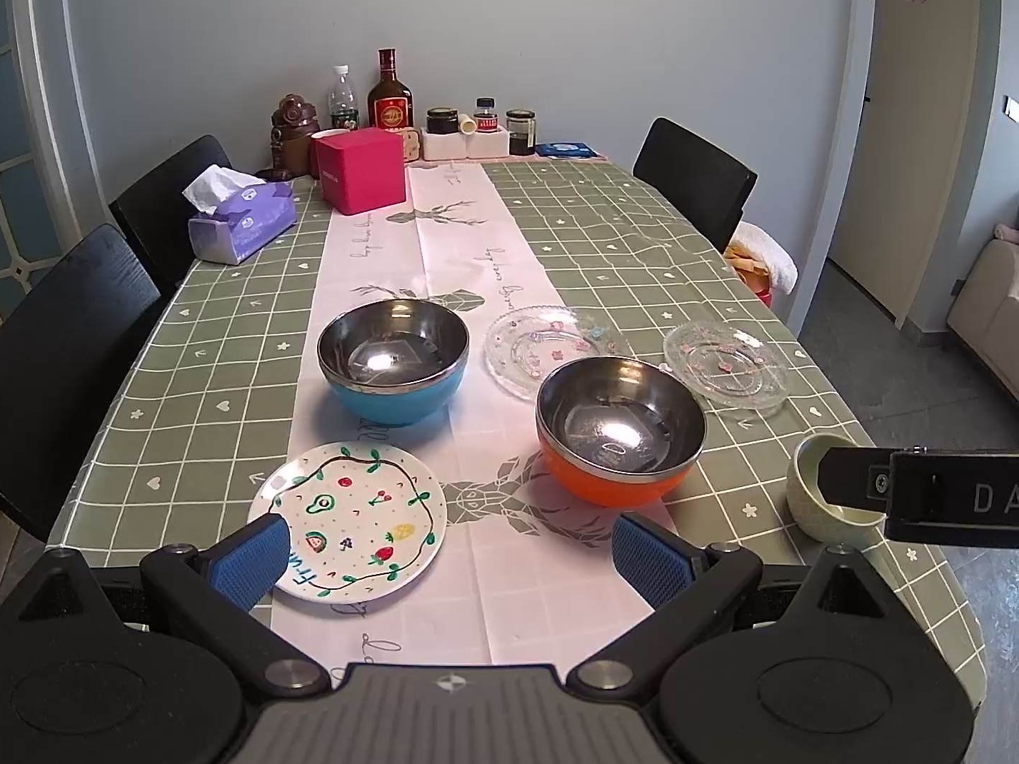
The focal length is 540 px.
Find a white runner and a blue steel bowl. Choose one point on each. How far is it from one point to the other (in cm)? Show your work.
White runner: pixel (517, 587), depth ≈ 34.7 cm
Blue steel bowl: pixel (394, 358), depth ≈ 47.5 cm
Offset across the image ≈ 19.0 cm
Depth offset = 47.5 - 34.7 = 12.8 cm
Total distance = √(offset across the image² + depth offset²) = √(19.0² + 12.8²) = 22.9 cm
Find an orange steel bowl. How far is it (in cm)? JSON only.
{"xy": [620, 428], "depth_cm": 40.6}
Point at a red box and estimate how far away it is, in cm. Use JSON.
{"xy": [358, 164], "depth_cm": 80.8}
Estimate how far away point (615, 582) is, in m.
0.344
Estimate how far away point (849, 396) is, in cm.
158.1
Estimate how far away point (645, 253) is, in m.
0.731
